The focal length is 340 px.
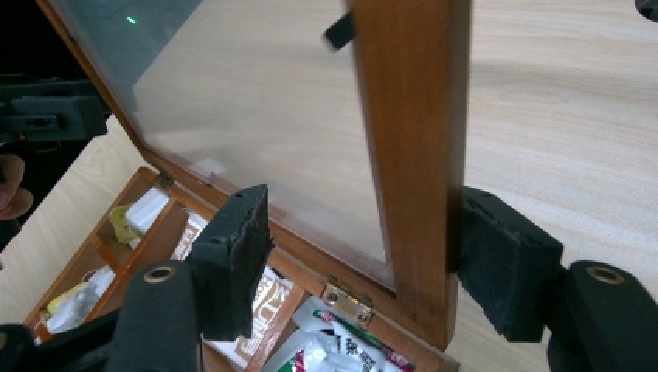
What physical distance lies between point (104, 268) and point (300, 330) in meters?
0.180

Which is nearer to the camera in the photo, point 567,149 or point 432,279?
point 432,279

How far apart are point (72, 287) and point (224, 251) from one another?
0.264 meters

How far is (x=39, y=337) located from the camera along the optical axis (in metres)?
0.229

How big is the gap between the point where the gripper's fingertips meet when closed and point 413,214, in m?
0.036

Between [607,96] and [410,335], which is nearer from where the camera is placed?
[410,335]

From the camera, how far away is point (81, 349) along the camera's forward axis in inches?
2.38

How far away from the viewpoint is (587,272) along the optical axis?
63 mm

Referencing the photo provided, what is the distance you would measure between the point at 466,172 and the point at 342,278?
0.104m

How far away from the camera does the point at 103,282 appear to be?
0.235 metres

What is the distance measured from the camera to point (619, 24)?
20.1cm

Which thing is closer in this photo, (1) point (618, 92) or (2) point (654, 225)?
(2) point (654, 225)

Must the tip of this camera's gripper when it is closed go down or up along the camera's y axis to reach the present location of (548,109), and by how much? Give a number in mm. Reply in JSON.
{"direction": "up", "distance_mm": 51}

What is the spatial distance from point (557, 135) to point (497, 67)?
0.066 metres

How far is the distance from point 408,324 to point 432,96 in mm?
100

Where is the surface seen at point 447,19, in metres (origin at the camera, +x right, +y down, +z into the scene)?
(0.021, -0.029, 0.058)

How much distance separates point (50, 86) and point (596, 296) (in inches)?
12.38

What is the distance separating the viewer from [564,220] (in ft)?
0.548

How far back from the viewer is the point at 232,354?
170 mm

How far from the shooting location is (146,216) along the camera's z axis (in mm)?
245

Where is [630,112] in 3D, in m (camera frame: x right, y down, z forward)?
(0.159, -0.039, 0.176)

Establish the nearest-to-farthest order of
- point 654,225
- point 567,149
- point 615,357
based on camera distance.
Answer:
point 615,357, point 654,225, point 567,149

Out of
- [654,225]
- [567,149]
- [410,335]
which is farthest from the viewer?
[567,149]

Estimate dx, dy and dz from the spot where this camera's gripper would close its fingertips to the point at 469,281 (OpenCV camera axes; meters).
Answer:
(0.027, 0.018, -0.028)

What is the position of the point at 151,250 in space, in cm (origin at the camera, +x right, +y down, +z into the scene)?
(-11.9, 4.4, 22.6)

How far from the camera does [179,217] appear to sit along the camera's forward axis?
0.233 meters

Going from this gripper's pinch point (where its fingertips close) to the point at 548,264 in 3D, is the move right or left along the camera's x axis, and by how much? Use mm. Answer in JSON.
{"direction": "right", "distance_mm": 34}
